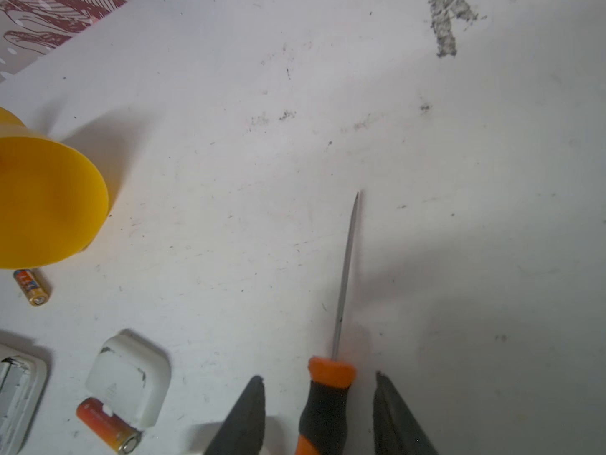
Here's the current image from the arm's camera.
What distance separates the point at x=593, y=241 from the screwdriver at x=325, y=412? Around 0.116 m.
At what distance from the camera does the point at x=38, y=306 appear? Around 0.221 m.
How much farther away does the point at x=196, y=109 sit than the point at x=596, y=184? Around 0.122 m.
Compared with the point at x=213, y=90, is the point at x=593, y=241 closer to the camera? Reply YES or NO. YES.
